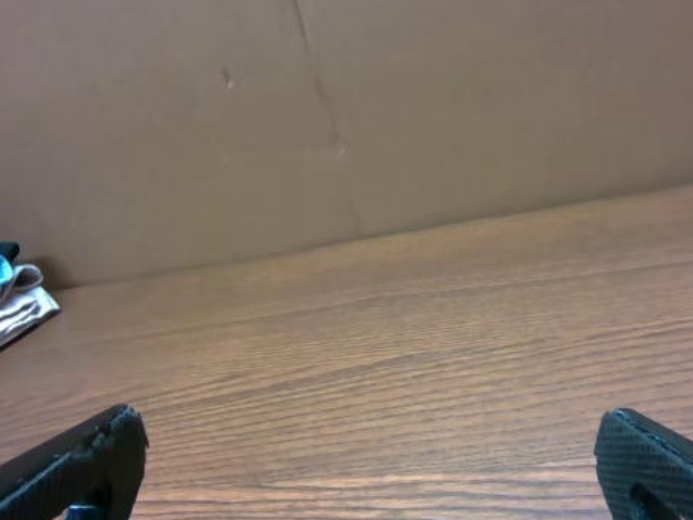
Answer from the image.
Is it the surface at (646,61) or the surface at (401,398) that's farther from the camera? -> That's the surface at (646,61).
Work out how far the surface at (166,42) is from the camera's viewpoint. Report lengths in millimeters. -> Depth: 542 mm.
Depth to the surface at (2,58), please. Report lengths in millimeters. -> 579 mm from the camera.
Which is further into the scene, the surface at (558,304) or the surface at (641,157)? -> Looks like the surface at (641,157).
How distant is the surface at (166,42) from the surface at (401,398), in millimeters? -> About 458 mm.
